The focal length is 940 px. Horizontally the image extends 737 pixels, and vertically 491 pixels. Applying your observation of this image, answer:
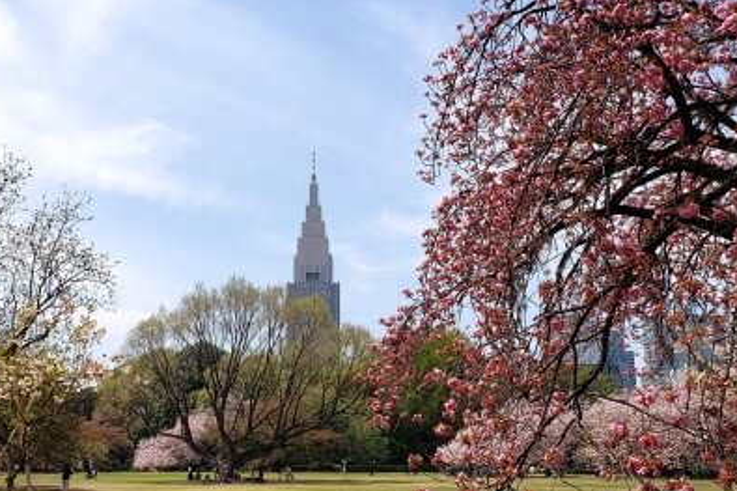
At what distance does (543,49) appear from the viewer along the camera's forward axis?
12.1 meters

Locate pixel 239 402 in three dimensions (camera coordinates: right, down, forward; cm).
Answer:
(-1004, 1220, 7258)

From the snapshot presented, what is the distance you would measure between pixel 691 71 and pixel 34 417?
12.1 m

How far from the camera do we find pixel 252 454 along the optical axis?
70849 millimetres

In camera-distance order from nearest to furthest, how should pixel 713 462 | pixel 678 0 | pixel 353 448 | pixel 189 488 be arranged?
pixel 713 462 → pixel 678 0 → pixel 189 488 → pixel 353 448

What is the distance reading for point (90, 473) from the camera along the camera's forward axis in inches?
2770

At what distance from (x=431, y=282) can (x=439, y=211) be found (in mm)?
1209

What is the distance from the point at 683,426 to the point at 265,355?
64195 mm

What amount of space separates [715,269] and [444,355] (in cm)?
351

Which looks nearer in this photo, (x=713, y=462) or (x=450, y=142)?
(x=713, y=462)

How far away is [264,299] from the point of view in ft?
235

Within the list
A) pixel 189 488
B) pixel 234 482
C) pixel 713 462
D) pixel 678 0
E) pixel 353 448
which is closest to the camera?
pixel 713 462

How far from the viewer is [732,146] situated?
40.0 ft

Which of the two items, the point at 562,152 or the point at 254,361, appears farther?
the point at 254,361

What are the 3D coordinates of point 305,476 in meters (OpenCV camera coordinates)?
(-5.12, 18.55, 75.21)

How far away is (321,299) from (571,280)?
61932mm

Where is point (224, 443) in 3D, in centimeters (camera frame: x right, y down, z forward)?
(-1081, 1486, 7001)

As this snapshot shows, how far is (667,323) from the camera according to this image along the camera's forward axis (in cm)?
1085

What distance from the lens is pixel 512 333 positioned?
35.3 feet

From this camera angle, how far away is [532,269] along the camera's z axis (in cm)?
1160

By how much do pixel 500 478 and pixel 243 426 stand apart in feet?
211

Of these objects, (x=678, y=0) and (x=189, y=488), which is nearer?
(x=678, y=0)

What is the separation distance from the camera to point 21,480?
58.6 m
